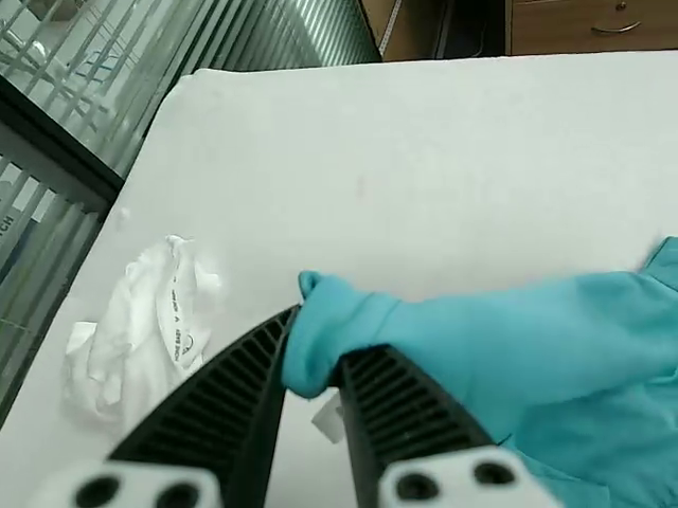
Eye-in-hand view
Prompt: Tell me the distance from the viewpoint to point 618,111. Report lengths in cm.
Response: That's 42.6 centimetres.

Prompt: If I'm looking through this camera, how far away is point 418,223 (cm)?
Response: About 43.0 centimetres from the camera.

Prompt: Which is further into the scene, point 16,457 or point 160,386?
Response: It would be point 16,457.

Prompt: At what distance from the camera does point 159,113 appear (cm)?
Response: Roughly 61.9 centimetres from the viewpoint.

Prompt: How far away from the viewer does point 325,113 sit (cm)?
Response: Close to 53.3 centimetres.

